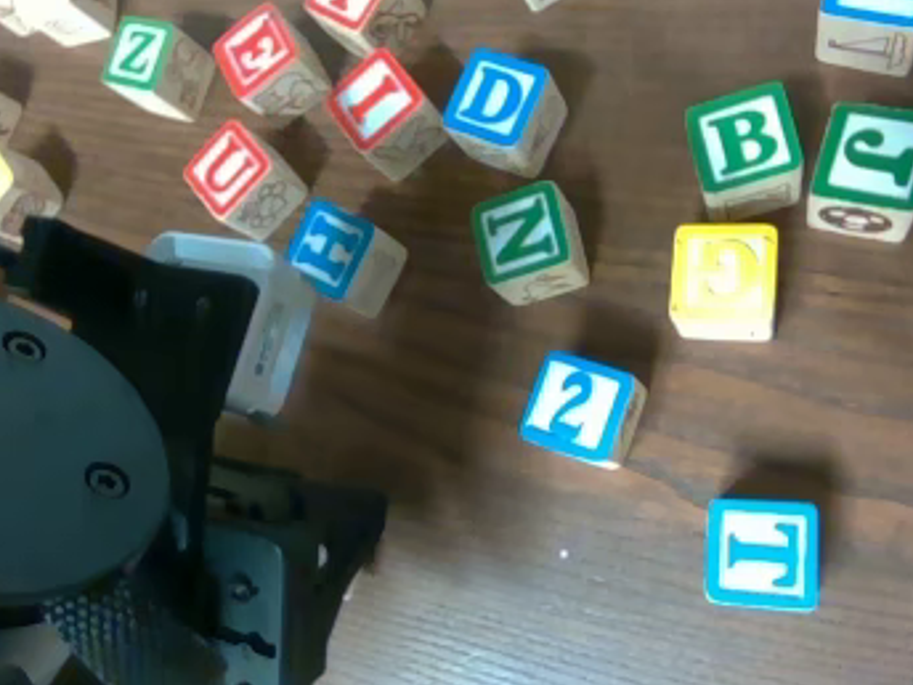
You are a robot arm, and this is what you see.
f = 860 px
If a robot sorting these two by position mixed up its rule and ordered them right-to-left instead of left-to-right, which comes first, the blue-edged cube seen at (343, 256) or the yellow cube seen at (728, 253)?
the yellow cube
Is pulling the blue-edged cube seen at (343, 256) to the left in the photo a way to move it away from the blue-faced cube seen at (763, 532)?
yes
